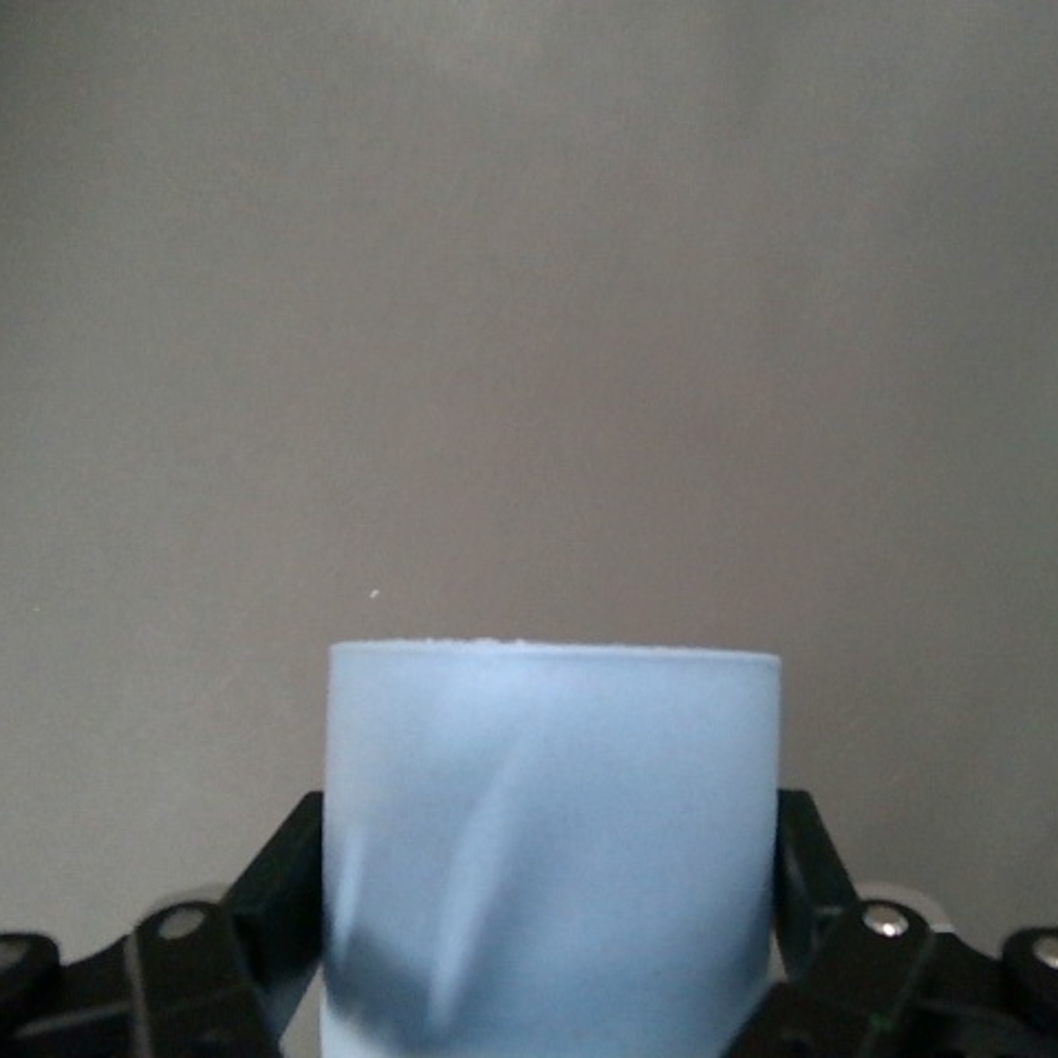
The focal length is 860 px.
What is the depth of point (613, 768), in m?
0.12
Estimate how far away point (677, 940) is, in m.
0.12
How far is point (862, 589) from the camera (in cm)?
51.8
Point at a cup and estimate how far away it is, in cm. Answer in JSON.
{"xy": [554, 814], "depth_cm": 11.7}
